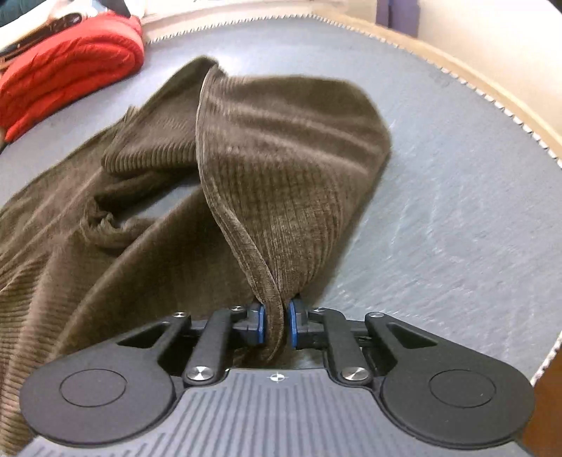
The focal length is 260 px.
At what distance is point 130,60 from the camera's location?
0.550m

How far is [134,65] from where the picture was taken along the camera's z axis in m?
0.566

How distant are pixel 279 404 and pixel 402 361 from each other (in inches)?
1.38

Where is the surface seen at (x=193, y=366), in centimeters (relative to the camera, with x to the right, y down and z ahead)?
(-2.2, 3.4, 6.0)

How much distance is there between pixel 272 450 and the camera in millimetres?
35

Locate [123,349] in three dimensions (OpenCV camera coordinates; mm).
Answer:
(-44, 33, 61)

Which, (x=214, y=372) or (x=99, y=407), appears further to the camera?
(x=214, y=372)

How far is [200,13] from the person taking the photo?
912mm

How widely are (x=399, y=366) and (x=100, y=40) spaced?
950mm

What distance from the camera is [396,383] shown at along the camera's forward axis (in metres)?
0.051

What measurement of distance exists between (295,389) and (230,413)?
1.6 cm

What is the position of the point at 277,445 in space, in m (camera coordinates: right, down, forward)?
(0.000, 0.038, 0.036)

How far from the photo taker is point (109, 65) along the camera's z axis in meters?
0.519

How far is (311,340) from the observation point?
89mm

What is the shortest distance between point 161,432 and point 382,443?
4.2 cm

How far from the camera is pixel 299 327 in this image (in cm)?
9.3

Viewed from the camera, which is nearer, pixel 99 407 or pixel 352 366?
pixel 99 407

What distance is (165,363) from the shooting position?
64 mm

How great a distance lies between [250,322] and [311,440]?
6.0 centimetres
